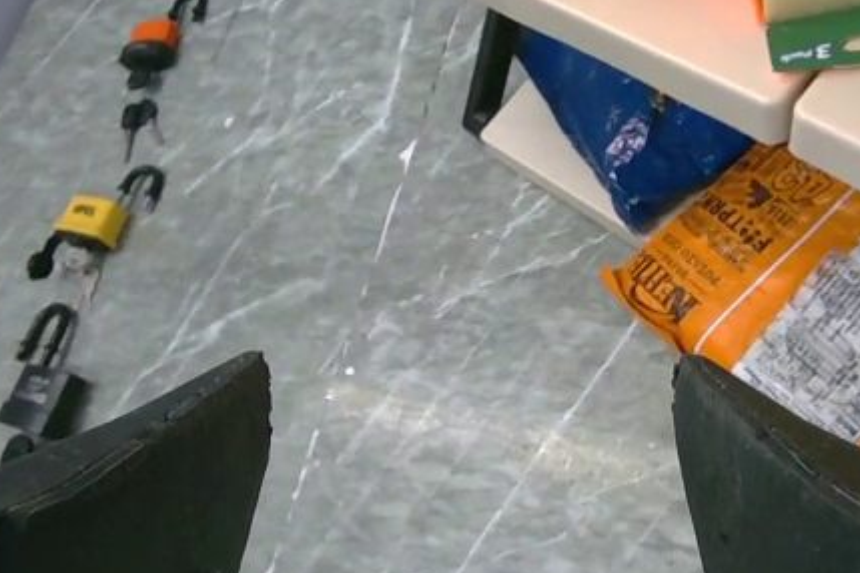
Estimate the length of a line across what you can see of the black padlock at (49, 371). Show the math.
Actual span ≈ 4.9 cm
Endpoints: (26, 364), (89, 384)
Span in pixels = √((89 − 26)² + (384 − 364)²) = 66 px
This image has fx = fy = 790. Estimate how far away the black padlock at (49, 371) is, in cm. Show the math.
Distance = focal length × actual span / span in pixels = 790 × 4.9 / 66 = 58.7 cm
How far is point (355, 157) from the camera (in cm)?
58.5
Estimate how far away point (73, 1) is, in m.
0.788
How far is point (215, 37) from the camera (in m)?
0.691
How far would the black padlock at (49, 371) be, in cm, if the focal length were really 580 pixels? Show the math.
Distance = focal length × actual span / span in pixels = 580 × 4.9 / 66 = 43.1 cm
